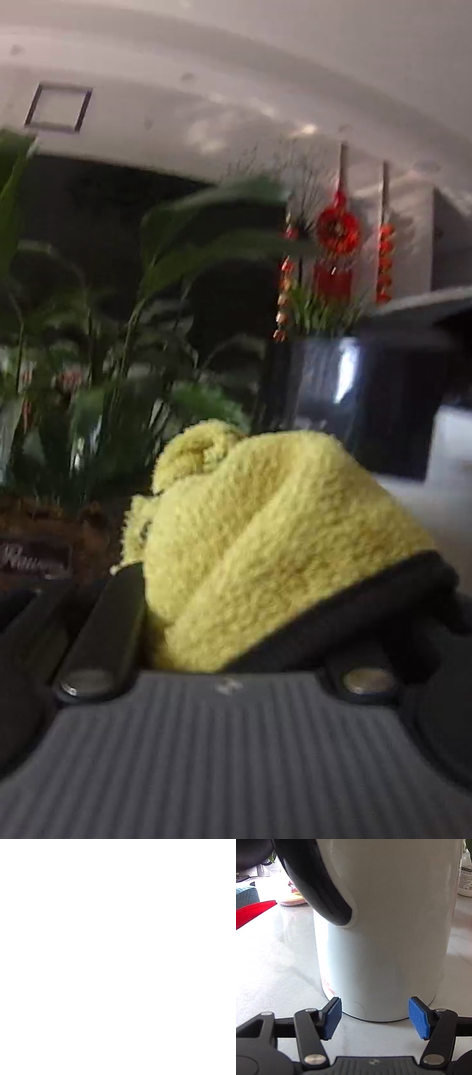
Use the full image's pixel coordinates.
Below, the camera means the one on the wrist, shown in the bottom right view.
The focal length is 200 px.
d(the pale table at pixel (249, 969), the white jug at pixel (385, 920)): 25.2 centimeters.
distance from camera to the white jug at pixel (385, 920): 12.9 centimeters.
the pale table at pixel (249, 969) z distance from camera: 29.2 centimeters.
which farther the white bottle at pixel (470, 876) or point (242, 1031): The white bottle at pixel (470, 876).
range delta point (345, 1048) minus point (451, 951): -11.7 centimeters.
